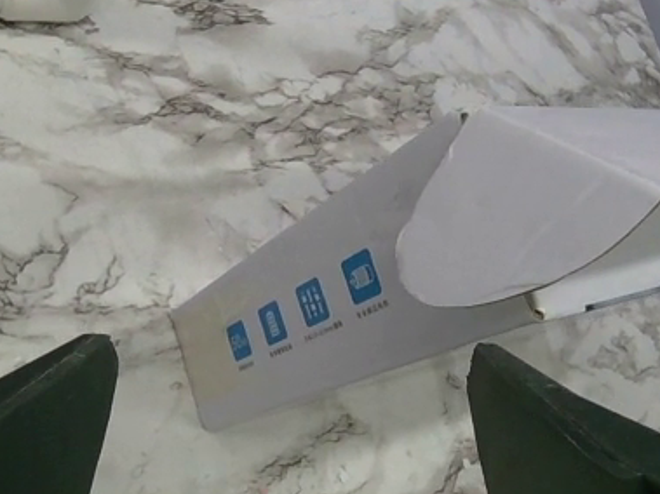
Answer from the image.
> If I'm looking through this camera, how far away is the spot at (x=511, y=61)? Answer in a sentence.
I'd say 61.1 centimeters.
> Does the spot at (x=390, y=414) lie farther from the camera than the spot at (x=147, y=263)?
yep
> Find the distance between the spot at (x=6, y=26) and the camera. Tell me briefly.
34.5 centimeters or so.
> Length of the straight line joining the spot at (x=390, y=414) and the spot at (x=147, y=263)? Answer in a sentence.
My estimate is 16.5 centimeters.
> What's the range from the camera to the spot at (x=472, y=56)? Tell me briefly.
57.8 centimeters from the camera.
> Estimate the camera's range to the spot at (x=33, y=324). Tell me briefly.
Approximately 30.1 centimeters.
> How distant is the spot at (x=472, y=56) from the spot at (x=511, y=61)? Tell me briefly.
About 5.2 centimeters apart.
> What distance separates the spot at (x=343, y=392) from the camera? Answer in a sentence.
That's 38.3 centimeters.
